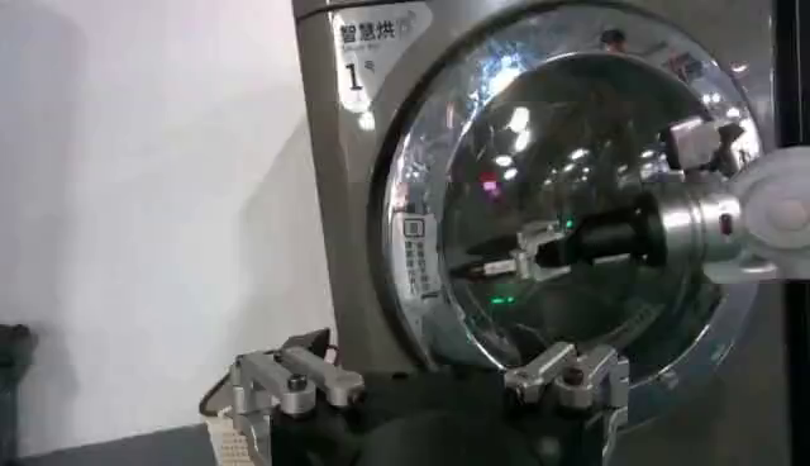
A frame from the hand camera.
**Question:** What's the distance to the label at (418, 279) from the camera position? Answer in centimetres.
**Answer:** 52 cm

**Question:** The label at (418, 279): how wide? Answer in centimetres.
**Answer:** 6 cm

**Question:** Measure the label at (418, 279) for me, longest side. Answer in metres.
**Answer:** 0.11 m

